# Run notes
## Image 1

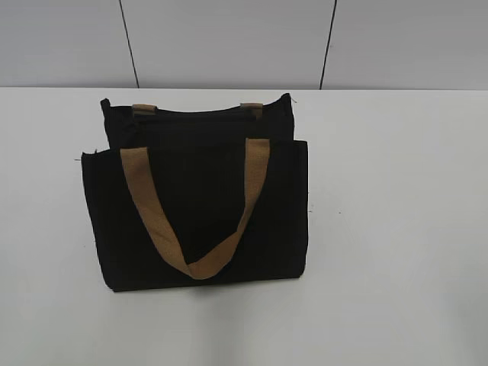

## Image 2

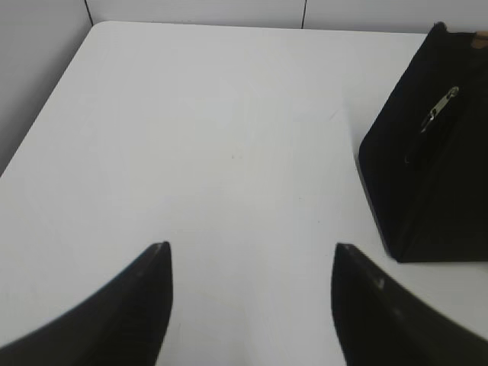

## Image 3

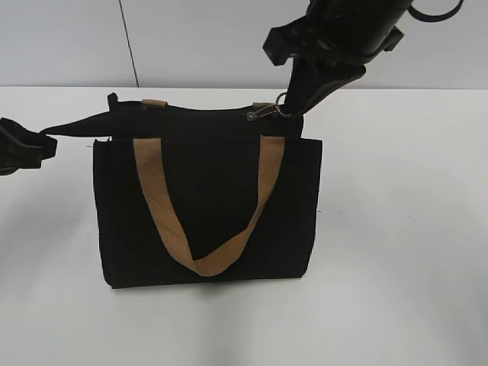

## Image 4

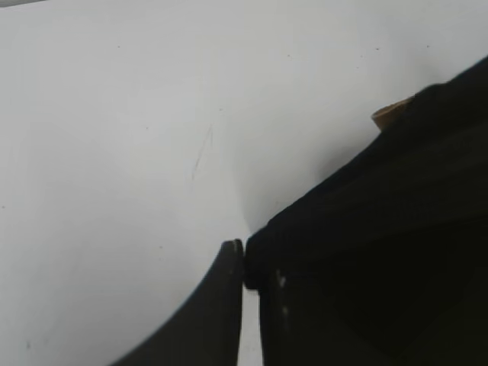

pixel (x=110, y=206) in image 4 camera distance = 24.9 cm
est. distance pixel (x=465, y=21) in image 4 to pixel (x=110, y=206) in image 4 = 38.4 cm
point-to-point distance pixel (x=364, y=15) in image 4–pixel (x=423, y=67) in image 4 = 8.0 cm
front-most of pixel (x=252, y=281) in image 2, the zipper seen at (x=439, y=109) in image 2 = the zipper seen at (x=439, y=109) in image 2
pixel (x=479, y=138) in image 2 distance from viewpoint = 27.9 cm
